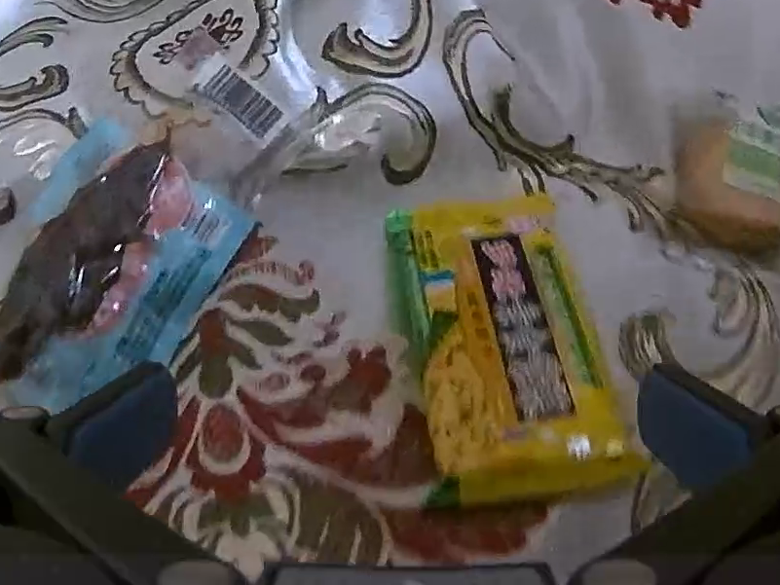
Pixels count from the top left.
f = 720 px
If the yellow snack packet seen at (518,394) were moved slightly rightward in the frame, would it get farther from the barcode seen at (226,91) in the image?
yes
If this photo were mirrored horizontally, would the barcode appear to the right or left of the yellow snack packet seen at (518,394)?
right
